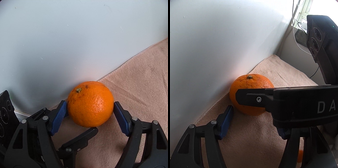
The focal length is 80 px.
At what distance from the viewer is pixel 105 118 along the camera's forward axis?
0.10m

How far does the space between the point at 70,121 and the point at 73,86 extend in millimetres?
70

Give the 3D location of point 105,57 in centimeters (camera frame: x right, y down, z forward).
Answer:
(3.2, -4.1, 11.4)

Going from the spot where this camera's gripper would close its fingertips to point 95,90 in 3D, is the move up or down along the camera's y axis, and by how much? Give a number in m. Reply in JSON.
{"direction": "up", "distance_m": 0.024}

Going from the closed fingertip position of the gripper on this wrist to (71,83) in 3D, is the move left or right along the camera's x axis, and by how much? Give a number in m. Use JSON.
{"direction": "left", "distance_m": 0.032}

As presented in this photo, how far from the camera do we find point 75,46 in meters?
0.09

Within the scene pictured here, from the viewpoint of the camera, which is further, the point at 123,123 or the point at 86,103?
the point at 86,103

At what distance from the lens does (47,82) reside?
0.12m

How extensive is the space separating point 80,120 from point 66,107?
0.03 meters

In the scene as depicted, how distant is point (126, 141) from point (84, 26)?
0.16m

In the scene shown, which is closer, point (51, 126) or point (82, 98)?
point (51, 126)

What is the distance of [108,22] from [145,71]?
0.11m

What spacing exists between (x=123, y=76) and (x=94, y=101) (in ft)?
0.26

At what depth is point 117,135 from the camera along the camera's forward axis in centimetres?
9.6

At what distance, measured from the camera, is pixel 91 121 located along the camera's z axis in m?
0.09

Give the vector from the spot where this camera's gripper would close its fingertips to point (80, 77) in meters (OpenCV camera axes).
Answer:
(-0.016, -0.044, 0.004)

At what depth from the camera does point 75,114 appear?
3.79 inches

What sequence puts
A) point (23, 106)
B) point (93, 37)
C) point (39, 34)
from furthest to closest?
point (23, 106), point (93, 37), point (39, 34)

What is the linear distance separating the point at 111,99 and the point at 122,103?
1.18 inches

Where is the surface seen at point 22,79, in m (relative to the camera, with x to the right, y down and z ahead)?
(-0.098, -0.006, 0.098)

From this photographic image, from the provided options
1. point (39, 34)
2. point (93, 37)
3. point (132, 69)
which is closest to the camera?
point (39, 34)

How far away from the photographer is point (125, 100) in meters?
0.12

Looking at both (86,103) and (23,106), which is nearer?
(86,103)

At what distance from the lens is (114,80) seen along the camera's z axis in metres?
0.14

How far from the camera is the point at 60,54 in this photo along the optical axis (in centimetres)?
9.1

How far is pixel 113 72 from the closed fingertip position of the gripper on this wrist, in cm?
7.1

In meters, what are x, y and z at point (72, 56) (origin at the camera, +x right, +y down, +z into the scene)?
(-0.015, -0.036, 0.098)
